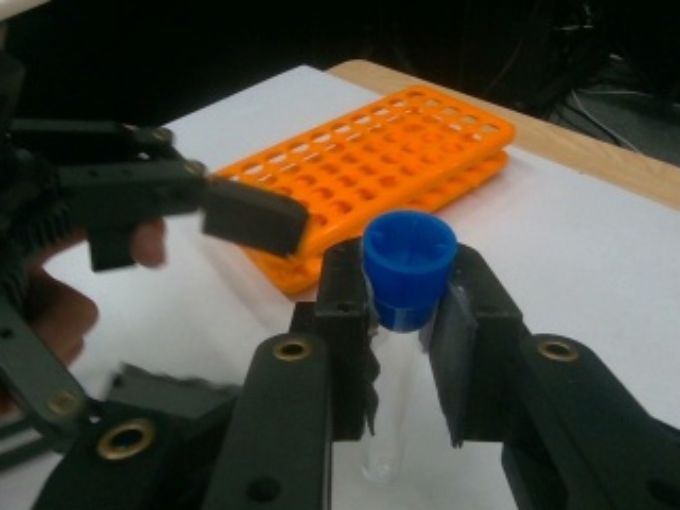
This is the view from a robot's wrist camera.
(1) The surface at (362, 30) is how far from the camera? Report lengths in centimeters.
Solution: Approximately 146.3 cm
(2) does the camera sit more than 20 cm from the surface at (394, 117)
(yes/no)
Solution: Yes
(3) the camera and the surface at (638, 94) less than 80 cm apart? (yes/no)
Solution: No
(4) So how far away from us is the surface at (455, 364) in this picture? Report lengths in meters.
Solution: Approximately 0.081 m
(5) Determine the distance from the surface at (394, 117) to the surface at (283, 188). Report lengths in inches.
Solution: Approximately 5.2 in
